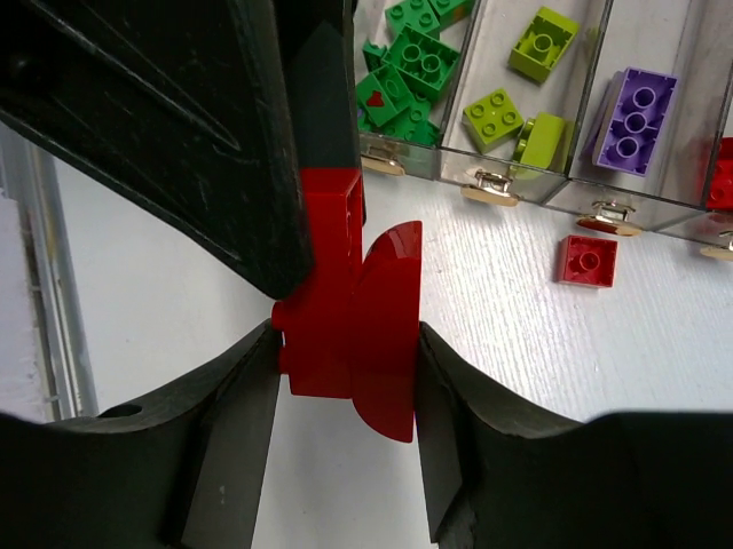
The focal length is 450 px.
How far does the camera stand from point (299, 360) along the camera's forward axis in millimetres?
134

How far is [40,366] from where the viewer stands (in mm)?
370

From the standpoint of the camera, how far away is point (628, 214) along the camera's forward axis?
0.294m

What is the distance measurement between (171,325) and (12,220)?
0.573 ft

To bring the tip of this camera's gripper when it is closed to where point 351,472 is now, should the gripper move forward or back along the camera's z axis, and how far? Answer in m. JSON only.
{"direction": "forward", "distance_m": 0.183}

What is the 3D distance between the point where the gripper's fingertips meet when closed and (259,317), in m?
0.216

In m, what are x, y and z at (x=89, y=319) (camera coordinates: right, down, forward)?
(-0.230, 0.032, 0.370)

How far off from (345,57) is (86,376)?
350mm

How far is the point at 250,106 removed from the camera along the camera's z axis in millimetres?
93

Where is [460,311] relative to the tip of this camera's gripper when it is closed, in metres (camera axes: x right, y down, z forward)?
(0.076, 0.006, 0.182)

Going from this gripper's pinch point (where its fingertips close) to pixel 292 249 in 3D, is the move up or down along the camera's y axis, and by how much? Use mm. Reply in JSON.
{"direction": "up", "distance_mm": 24}

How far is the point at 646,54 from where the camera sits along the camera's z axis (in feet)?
1.077

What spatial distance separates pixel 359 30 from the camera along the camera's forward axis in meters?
0.345

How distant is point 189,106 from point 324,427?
11.17 inches

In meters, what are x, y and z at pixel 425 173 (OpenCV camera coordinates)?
(0.043, -0.079, 0.328)

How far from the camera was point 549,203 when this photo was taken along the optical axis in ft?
1.041

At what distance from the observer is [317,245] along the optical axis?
11.8 centimetres

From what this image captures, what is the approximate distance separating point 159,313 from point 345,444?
7.13 inches

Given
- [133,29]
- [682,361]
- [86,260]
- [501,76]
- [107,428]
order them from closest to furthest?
1. [107,428]
2. [133,29]
3. [682,361]
4. [501,76]
5. [86,260]

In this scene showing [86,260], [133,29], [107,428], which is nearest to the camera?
[107,428]

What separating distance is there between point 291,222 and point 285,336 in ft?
0.136

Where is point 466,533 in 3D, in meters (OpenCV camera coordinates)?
(0.017, 0.043, 0.076)

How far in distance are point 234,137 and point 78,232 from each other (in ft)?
1.161

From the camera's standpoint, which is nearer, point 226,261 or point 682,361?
point 226,261

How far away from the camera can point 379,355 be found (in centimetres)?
12.9

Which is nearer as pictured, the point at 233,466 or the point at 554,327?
the point at 233,466

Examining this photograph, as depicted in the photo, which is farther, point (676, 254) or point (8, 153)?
point (8, 153)
